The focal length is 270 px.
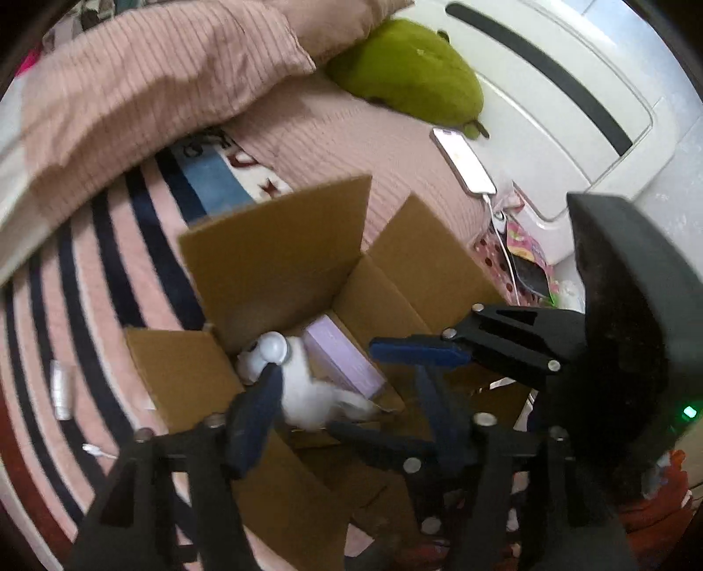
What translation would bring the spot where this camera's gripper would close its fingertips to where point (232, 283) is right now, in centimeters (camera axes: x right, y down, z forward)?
(-6.8, -4.3, 1.6)

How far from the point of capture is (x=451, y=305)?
0.183 meters

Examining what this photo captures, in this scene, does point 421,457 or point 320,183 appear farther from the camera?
point 320,183

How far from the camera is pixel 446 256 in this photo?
171 millimetres

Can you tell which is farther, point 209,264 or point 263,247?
point 263,247

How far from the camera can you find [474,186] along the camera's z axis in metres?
0.349

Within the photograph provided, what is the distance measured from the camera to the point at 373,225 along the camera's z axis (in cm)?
31.3

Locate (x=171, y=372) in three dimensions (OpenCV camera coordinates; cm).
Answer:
(-8.2, 3.5, 10.1)

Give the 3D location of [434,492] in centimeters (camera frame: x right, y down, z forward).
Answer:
(3.2, 7.5, 8.0)

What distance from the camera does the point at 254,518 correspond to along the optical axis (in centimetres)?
7.6

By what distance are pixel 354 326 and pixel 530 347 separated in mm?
184

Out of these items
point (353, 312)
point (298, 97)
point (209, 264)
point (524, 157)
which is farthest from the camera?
point (524, 157)

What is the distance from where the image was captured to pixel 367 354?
286mm

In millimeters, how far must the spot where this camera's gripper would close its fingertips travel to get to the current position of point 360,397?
128

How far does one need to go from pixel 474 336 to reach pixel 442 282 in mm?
56

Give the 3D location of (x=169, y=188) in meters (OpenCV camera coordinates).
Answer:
(-0.258, -0.156, 0.300)

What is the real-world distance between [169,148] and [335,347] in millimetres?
426

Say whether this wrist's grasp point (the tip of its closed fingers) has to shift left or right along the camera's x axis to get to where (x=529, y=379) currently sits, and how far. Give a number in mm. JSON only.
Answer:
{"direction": "right", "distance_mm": 89}

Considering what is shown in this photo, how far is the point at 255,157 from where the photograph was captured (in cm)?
36.2

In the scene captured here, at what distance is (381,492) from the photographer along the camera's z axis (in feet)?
0.455

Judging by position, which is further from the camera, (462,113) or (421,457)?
(462,113)

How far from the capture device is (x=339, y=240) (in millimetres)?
191

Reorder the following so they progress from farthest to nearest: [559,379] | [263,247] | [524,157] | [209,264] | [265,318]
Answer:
[524,157] → [265,318] → [263,247] → [209,264] → [559,379]

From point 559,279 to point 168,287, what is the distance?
31.41 inches

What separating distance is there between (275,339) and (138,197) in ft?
0.977

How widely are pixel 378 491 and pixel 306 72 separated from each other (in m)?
0.445

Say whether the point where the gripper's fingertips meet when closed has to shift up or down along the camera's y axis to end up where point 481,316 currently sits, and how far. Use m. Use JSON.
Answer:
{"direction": "up", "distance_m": 0.024}
